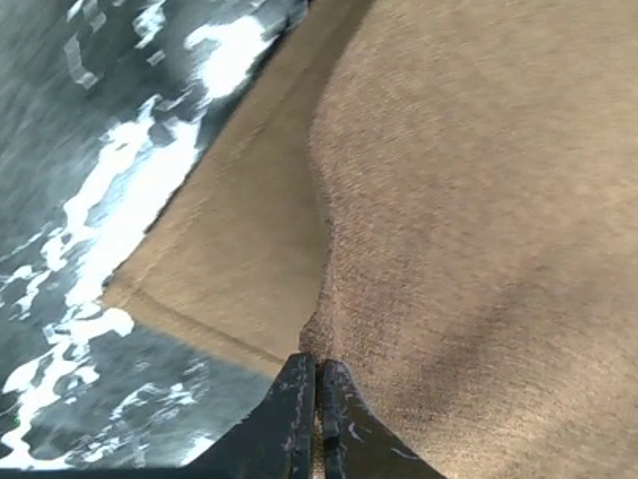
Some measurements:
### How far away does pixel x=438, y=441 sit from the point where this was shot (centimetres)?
22.0

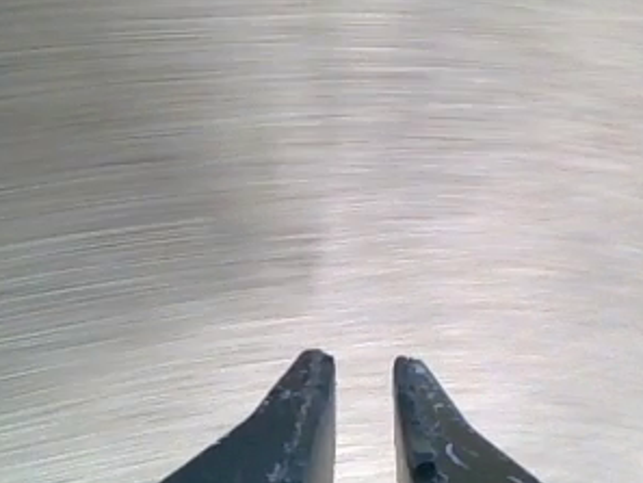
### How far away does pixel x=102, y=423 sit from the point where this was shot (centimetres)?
16.5

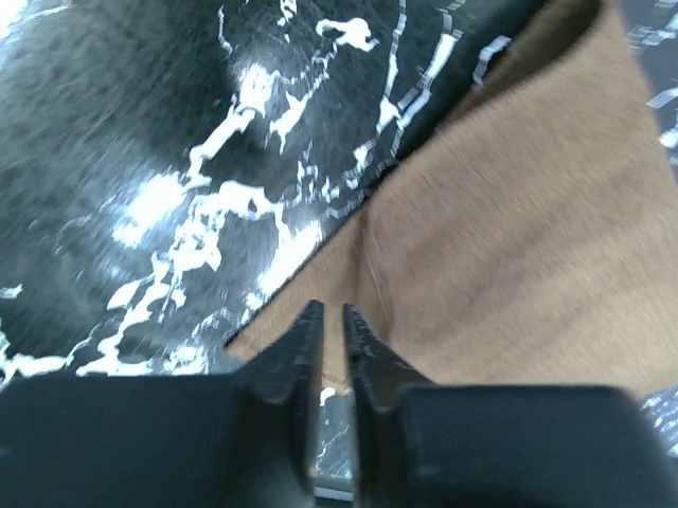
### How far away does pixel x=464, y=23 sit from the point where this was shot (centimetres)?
16.4

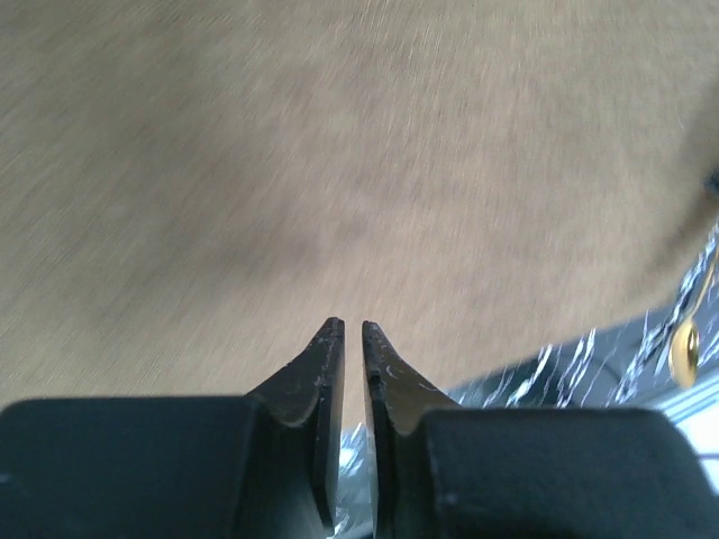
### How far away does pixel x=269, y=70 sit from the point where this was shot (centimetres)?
13.1

